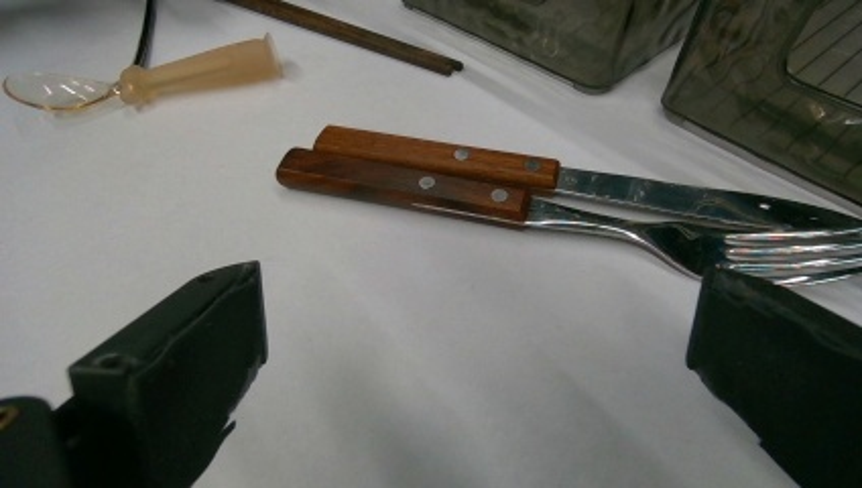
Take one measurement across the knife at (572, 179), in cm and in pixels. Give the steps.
Actual size ≈ 18.3 cm
Edge pixels: (319, 136), (844, 227)
Size in the image = √((844 − 319)² + (227 − 136)²) = 533 px
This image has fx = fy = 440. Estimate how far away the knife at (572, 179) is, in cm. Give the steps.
Depth = focal length × actual size ÷ size in the image = 440 × 18.3 ÷ 533 = 15.1 cm
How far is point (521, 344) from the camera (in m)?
0.129
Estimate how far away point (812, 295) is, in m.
0.128
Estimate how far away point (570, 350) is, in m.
0.127
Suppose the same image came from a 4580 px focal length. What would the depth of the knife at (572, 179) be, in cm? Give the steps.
Depth = focal length × actual size ÷ size in the image = 4580 × 18.3 ÷ 533 = 157.2 cm
